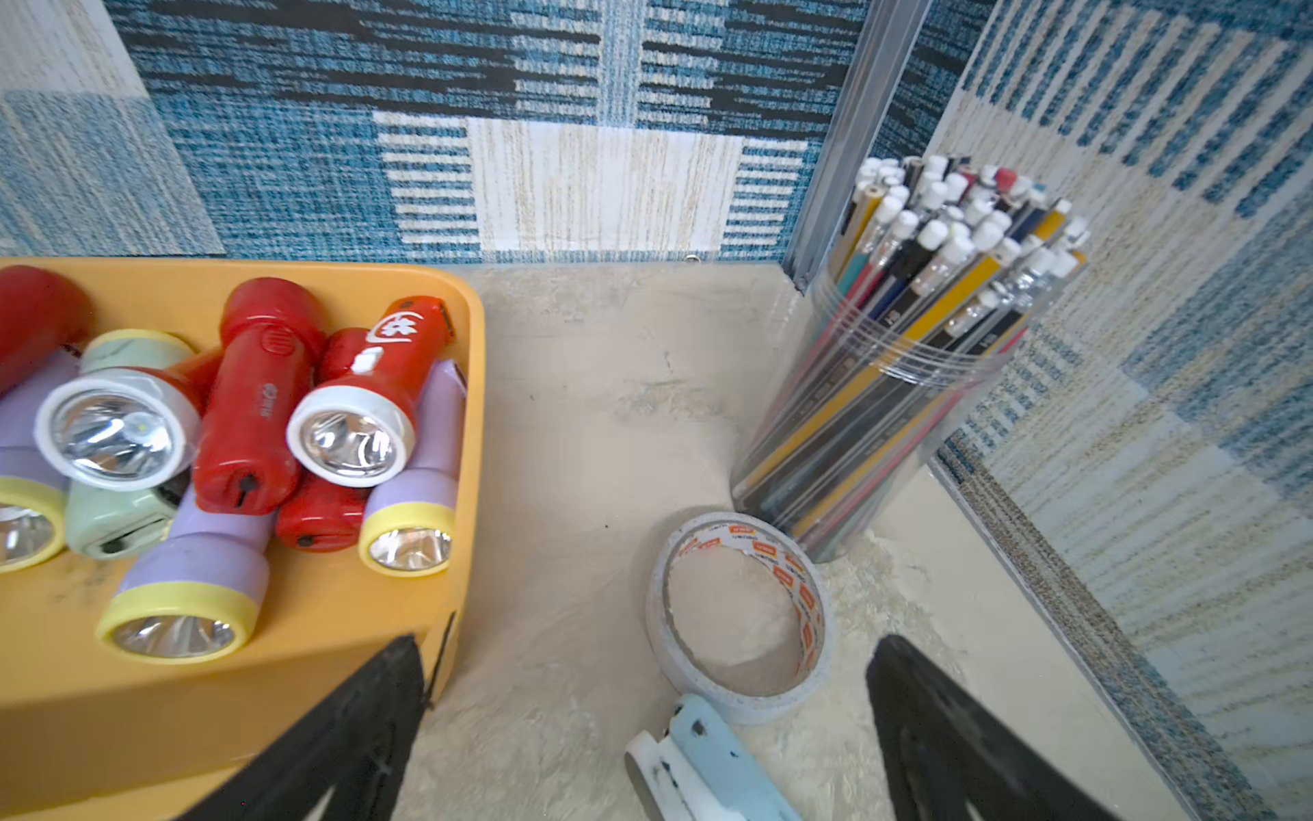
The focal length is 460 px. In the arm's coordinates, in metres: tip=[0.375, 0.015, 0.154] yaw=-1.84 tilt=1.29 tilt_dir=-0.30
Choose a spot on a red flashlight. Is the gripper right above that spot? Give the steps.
Red flashlight: at (275, 323)
Spot straight below the gripper: (610, 802)
Gap right in the picture ≈ -0.193 m
Gap up in the picture ≈ 0.168 m
Picture right, in the arm's axes = (cos(yaw), sin(yaw)) = (cos(-1.84), sin(-1.84)) = (-0.266, -0.964)
Picture up, in the arm's axes = (-sin(yaw), cos(yaw)) = (0.964, -0.266)
Move = gap right × picture right + gap up × picture up = -0.193 × (-0.266, -0.964) + 0.168 × (0.964, -0.266) = (0.213, 0.141) m
New position = tip + move = (0.375, 0.015) + (0.213, 0.141) = (0.588, 0.156) m
Length of the move = √(0.213² + 0.141²) = 0.255 m
Lined up (within 0.02 m)? 0.255 ≥ 0.02, so no
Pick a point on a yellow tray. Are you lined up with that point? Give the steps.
Yellow tray: at (120, 737)
Spot straight below the gripper: (610, 802)
Gap right in the picture ≈ -0.192 m
Gap up in the picture ≈ 0.012 m
Picture right, in the arm's axes = (cos(yaw), sin(yaw)) = (cos(-1.84), sin(-1.84)) = (-0.266, -0.964)
Picture up, in the arm's axes = (-sin(yaw), cos(yaw)) = (0.964, -0.266)
Move = gap right × picture right + gap up × picture up = -0.192 × (-0.266, -0.964) + 0.012 × (0.964, -0.266) = (0.063, 0.182) m
New position = tip + move = (0.375, 0.015) + (0.063, 0.182) = (0.438, 0.197) m
Length of the move = √(0.063² + 0.182²) = 0.193 m
Lined up (within 0.02 m)? 0.193 ≥ 0.02, so no
